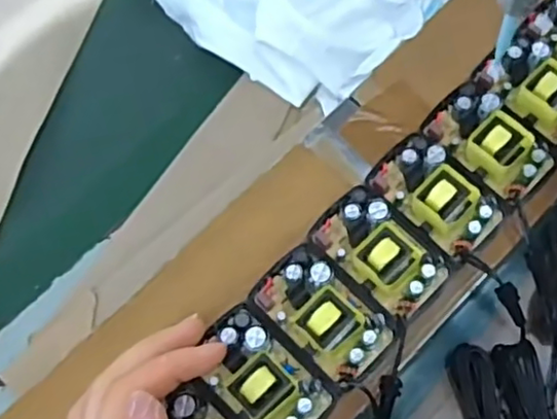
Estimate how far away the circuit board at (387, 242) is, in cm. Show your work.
Endpoints: (332, 204), (431, 296)
True size ≈ 6.7 cm
Apparent size = sqrt((431 - 332)^2 + (296 - 204)^2) = 135 px
Focal length ≈ 660 px
Distance from the camera = focal length * true size / apparent size = 660 * 6.7 / 135 = 32.8 cm
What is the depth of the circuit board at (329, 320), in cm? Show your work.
Endpoints: (274, 264), (373, 363)
True size ≈ 6.7 cm
Apparent size = sqrt((373 - 274)^2 + (363 - 264)^2) = 140 px
Distance from the camera = focal length * true size / apparent size = 660 * 6.7 / 140 = 31.6 cm
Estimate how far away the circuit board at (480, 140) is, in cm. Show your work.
Endpoints: (444, 99), (541, 181)
True size ≈ 6.7 cm
Apparent size = sqrt((541 - 444)^2 + (181 - 99)^2) = 127 px
Distance from the camera = focal length * true size / apparent size = 660 * 6.7 / 127 = 34.8 cm
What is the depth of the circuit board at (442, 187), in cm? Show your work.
Endpoints: (389, 151), (487, 237)
True size ≈ 6.7 cm
Apparent size = sqrt((487 - 389)^2 + (237 - 151)^2) = 130 px
Distance from the camera = focal length * true size / apparent size = 660 * 6.7 / 130 = 34.0 cm
